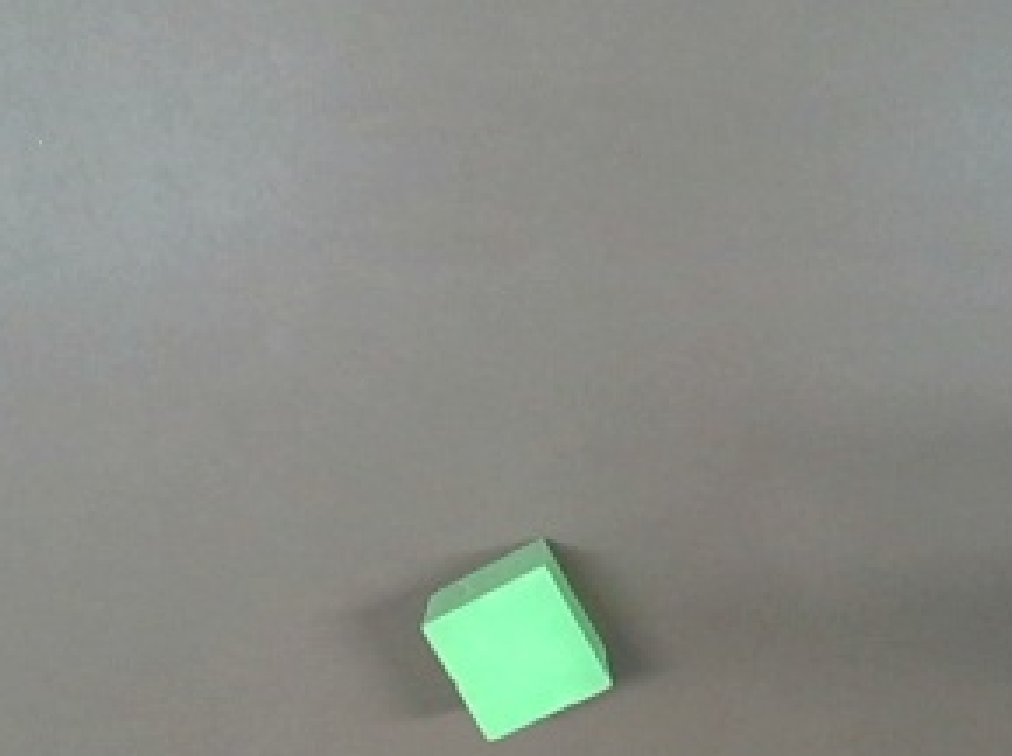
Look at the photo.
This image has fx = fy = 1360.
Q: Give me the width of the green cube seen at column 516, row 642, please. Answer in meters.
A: approx. 0.061 m
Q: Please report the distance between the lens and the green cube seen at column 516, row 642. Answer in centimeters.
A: approx. 57.6 cm
